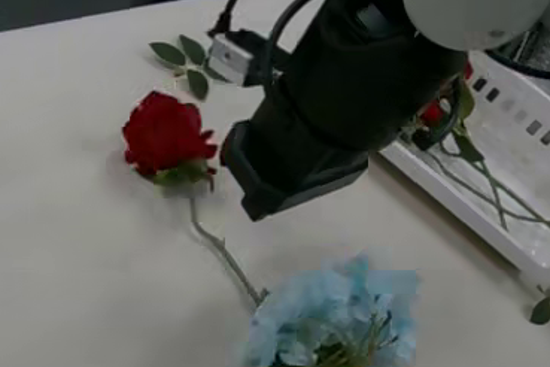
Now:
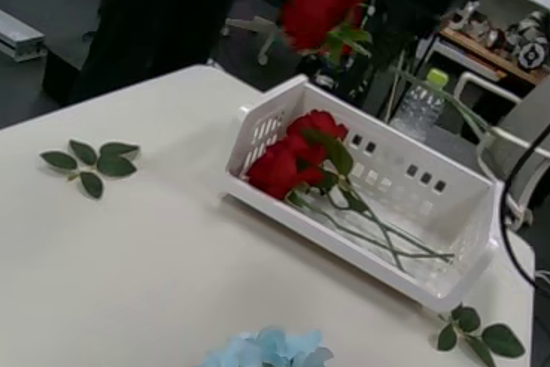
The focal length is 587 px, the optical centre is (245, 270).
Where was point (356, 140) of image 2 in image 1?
[479, 85]
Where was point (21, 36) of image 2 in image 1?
out of view
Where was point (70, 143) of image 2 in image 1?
[180, 38]
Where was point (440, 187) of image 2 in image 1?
out of view
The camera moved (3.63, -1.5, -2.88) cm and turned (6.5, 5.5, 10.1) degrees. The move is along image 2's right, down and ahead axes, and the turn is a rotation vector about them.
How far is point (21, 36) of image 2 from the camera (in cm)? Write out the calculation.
Same point in image 1: out of view, so can't triangulate
Depth: about 252.9 cm
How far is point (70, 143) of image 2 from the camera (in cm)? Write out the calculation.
Same point in image 1: (180, 38)
Lens distortion: small
Corrected for the turn = (180, 38) rotated by (-6.5, -5.5, -10.1) degrees = (92, 128)
Shift in x = 92 - 70 = 22 px
Pixels from centre = 92 - 245 = -153 px
Depth = (focal length * move right - pixels from centre * move ahead) / shift = (587 * 3.63 - (-153) * (-2.88)) / 22 = (2130.81 - 440.64) / 22 = 1690.17 / 22 = 76.8 cm
